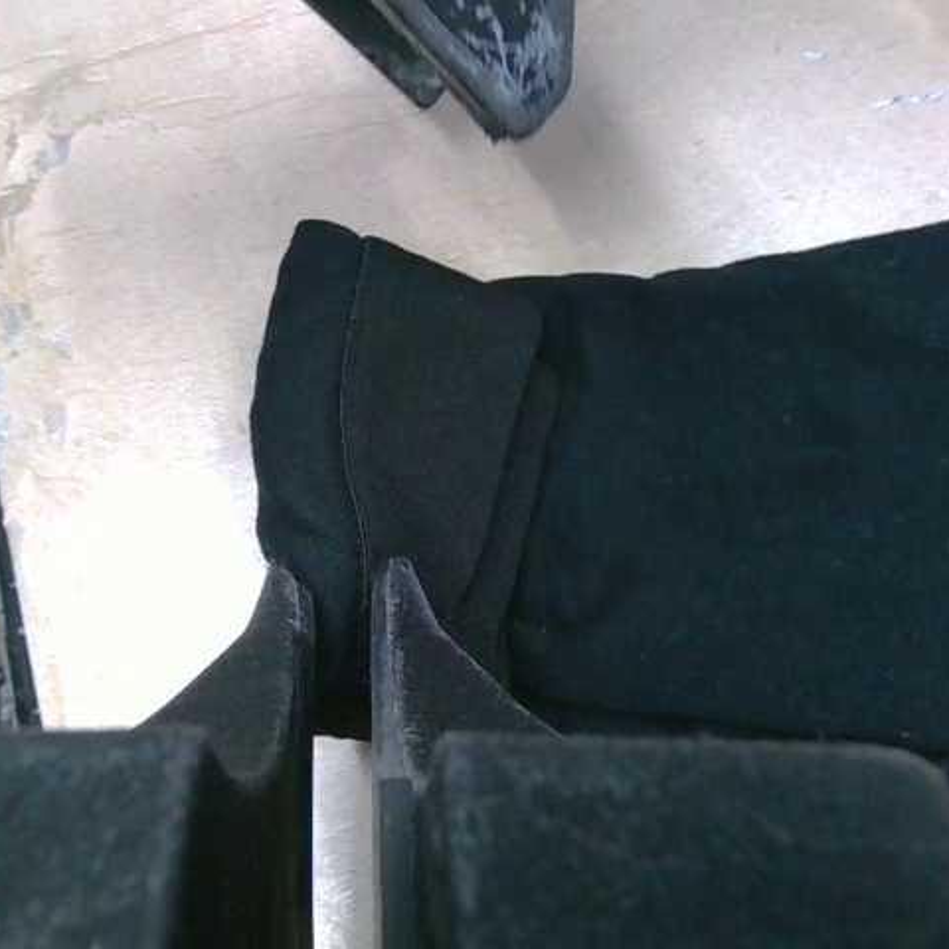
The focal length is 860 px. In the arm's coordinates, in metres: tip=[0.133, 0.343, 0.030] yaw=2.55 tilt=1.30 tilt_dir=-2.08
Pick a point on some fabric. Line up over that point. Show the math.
Fabric: pixel (843, 503)
Going straight down, the gripper lands at: (347, 576)
Gap right in the picture: about 0.083 m
Gap up in the picture: about 0.010 m
Picture right, in the arm's axes = (cos(yaw), sin(yaw)) = (cos(2.55), sin(2.55)) = (-0.830, 0.558)
Picture up, in the arm's axes = (-sin(yaw), cos(yaw)) = (-0.558, -0.830)
Move = gap right * picture right + gap up * picture up = 0.083 * (-0.830, 0.558) + 0.010 * (-0.558, -0.830) = (-0.074, 0.038) m
Goal = tip + move = (0.133, 0.343) + (-0.074, 0.038) = (0.059, 0.381) m
Distance to move = sqrt((-0.074)^2 + 0.038^2) = 0.083 m
Lined up already (within 0.02 m)? 0.083 >= 0.02, so no
